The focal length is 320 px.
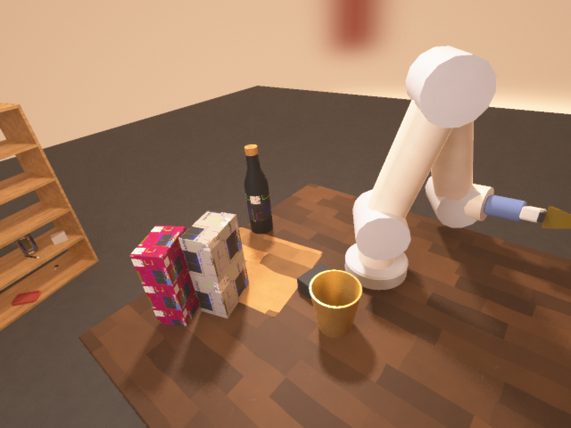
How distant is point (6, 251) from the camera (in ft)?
7.180

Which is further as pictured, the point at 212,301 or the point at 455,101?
the point at 212,301

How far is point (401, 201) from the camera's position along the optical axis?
567 mm

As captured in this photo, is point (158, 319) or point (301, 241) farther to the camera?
point (301, 241)

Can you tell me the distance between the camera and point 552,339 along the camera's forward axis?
533 mm

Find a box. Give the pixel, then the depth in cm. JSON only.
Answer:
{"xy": [166, 275], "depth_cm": 54.4}

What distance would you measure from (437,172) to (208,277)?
0.480 meters

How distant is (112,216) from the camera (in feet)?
8.160

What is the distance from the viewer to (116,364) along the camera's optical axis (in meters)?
0.556

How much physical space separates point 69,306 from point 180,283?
153.0 cm

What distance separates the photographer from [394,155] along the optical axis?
1.782 feet

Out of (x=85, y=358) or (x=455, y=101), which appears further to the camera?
(x=85, y=358)

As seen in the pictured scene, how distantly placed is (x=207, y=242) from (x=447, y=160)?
447 millimetres

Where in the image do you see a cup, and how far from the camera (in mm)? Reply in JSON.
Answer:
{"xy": [335, 294], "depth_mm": 598}

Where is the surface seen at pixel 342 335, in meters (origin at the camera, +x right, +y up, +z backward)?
(0.099, -0.213, -0.563)

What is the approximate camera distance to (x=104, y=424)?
3.903ft

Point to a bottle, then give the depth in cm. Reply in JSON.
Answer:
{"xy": [257, 193], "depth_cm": 78.4}

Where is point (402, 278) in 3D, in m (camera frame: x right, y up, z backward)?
(0.238, -0.131, -0.654)

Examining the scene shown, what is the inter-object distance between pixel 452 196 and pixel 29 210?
213.1 cm

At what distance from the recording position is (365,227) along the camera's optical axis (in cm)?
58.5
